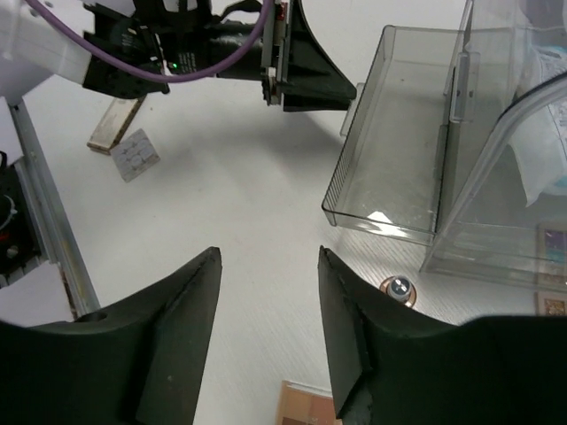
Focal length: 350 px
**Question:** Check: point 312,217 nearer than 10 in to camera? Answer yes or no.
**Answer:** No

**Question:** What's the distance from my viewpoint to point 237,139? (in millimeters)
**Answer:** 525 mm

